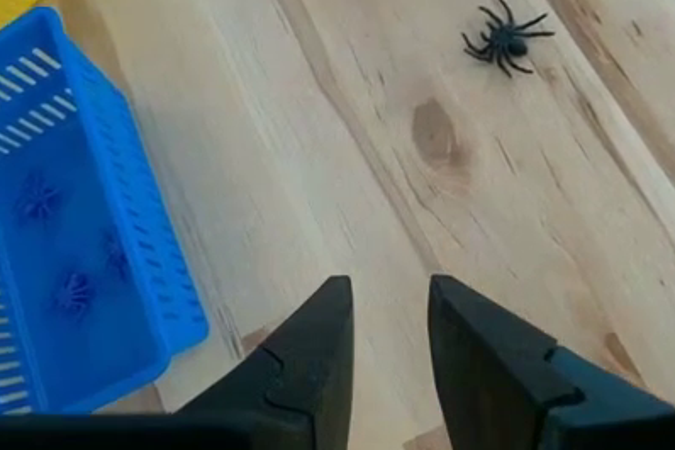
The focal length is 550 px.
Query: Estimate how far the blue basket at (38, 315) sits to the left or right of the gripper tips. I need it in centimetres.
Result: left: 15.4 cm
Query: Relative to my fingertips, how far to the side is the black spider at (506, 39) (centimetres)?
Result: right: 5.5 cm
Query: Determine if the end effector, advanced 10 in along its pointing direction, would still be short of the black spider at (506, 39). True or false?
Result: false
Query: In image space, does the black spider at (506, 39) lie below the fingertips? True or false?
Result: false
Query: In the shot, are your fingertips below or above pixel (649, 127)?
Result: below
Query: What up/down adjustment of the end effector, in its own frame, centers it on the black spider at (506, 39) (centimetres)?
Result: up: 3.9 cm
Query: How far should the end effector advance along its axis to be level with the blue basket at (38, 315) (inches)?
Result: 5.0 in
